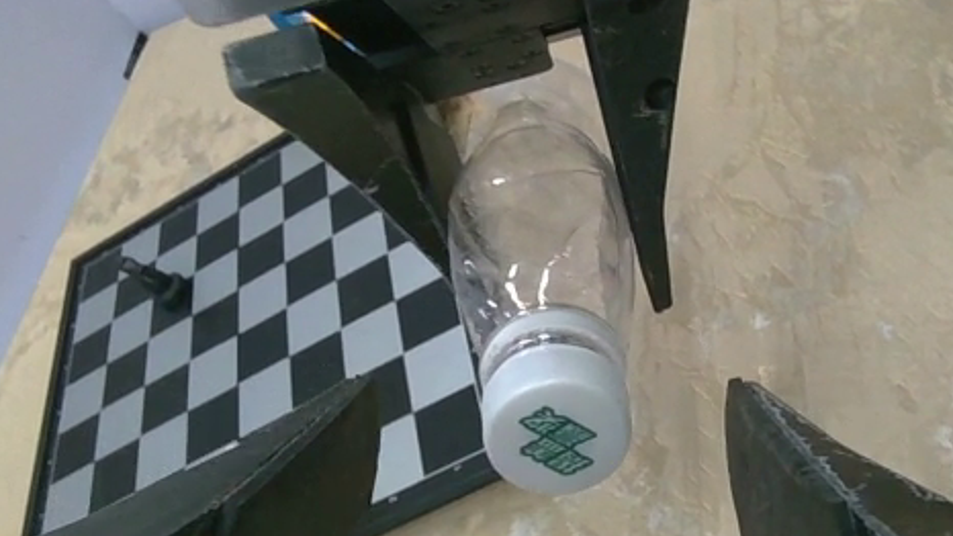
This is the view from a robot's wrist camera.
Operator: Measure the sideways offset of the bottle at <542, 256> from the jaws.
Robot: left by 0.3 centimeters
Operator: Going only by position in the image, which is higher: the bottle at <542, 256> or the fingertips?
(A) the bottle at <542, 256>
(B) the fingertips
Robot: A
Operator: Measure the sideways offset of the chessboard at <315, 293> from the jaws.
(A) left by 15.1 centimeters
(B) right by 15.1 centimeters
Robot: A
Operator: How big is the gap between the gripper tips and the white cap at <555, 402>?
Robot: 0.4 centimeters
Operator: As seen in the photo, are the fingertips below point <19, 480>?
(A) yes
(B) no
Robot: B
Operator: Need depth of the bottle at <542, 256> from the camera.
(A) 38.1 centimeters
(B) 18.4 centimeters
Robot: B
